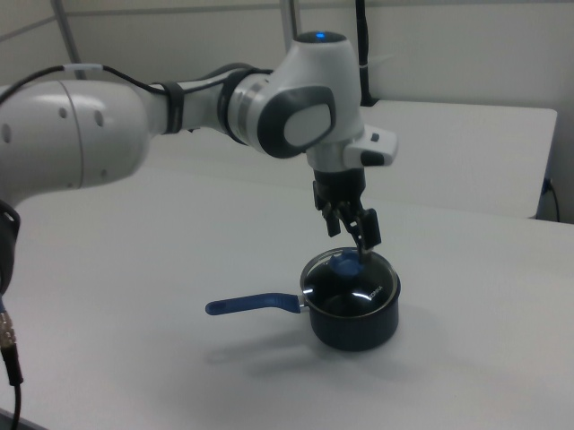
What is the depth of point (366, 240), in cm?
79.2
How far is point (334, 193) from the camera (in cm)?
78.8
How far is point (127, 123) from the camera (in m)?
0.54
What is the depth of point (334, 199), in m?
0.79
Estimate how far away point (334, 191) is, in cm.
78.5
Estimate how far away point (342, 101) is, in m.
0.70
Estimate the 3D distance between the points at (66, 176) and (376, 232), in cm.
44.1
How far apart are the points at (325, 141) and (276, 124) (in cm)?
10.6
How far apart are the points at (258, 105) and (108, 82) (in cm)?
17.6
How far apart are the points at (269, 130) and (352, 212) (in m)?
0.21
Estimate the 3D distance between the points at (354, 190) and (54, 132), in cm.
42.5
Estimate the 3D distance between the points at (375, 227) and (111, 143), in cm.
40.8
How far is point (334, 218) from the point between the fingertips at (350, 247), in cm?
5.6
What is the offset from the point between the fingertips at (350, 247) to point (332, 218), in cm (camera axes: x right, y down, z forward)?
-2.8, -4.8, 1.4
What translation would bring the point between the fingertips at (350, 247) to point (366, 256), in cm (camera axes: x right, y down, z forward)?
1.8, 1.0, -5.6
